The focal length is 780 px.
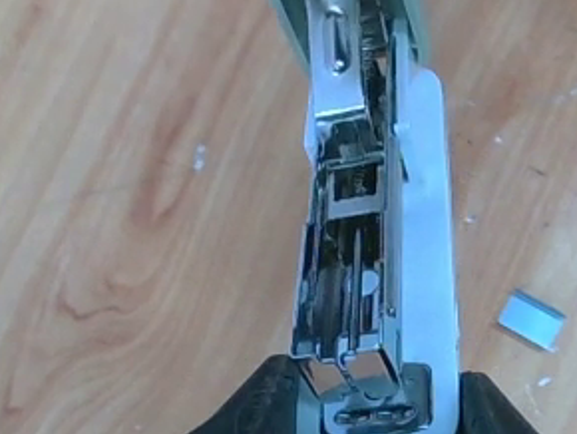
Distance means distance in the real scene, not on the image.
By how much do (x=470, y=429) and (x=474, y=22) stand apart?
18.8 centimetres

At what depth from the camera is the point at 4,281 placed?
0.295 m

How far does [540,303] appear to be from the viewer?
0.804 feet

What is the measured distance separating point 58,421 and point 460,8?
20.2 cm

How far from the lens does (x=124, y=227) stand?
288mm

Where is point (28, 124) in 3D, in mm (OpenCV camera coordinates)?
(-96, -34, 307)

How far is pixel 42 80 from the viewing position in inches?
12.20

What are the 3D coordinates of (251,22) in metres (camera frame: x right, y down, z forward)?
(-0.013, -0.070, 0.294)

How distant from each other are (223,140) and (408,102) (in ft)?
0.435

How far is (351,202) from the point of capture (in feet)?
0.476

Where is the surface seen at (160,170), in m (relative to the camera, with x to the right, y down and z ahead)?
(-0.045, -0.016, 0.290)

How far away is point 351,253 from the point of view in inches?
5.50

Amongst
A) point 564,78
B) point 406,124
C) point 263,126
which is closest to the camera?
point 406,124

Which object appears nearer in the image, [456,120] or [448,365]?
[448,365]

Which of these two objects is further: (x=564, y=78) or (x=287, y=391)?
(x=564, y=78)

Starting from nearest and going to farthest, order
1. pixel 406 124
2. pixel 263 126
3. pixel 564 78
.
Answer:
pixel 406 124 < pixel 564 78 < pixel 263 126

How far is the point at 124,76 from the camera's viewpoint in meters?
0.302

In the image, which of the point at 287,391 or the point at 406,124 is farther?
the point at 406,124

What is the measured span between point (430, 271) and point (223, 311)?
135 millimetres

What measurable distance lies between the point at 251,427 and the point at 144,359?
0.176 meters

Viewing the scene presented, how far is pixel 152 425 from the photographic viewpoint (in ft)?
0.884

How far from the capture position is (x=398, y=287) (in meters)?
0.138
